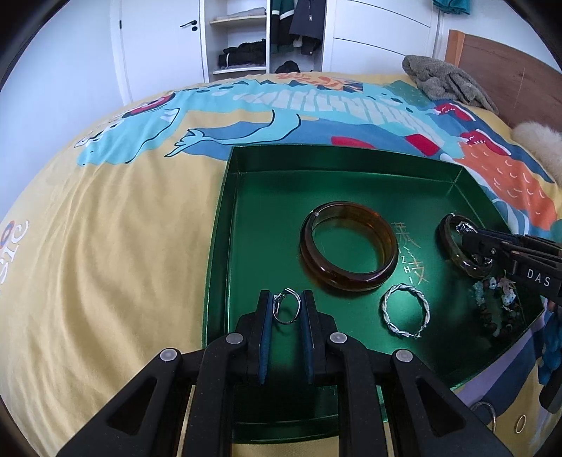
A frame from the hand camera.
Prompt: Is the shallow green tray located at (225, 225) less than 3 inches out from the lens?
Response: No.

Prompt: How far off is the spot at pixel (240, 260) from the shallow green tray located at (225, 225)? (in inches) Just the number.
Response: 1

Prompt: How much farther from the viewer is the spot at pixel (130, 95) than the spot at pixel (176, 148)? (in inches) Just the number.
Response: 44

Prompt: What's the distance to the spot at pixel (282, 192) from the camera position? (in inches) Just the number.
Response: 8

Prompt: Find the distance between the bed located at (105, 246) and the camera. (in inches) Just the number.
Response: 6

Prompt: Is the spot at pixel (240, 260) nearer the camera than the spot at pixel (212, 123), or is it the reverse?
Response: spot at pixel (240, 260)

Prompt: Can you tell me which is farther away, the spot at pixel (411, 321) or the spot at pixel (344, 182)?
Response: spot at pixel (344, 182)

